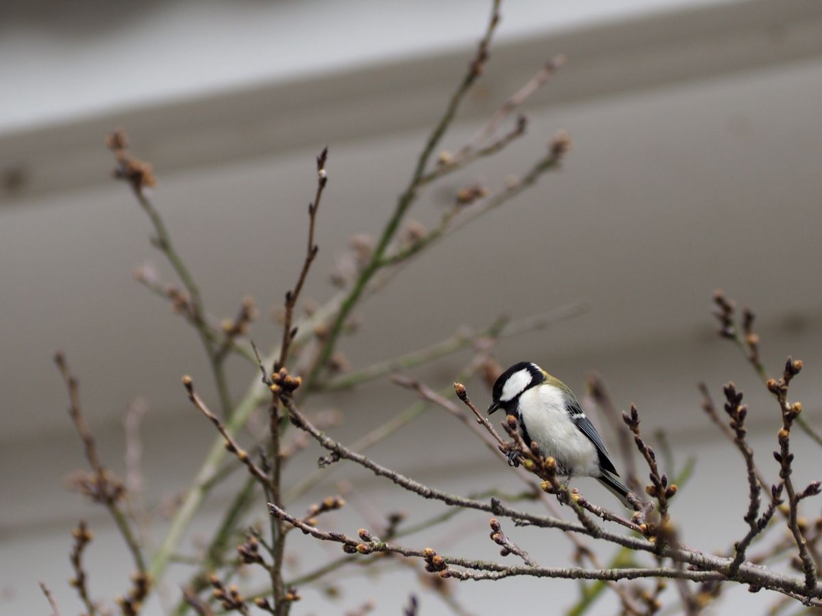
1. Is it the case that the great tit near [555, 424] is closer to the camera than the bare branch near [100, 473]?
yes
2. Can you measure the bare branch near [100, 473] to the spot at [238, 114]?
Roughly 0.54 m.
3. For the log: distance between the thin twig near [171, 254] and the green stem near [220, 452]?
The distance is about 0.17 m.
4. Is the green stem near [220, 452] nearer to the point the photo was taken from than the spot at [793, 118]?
yes
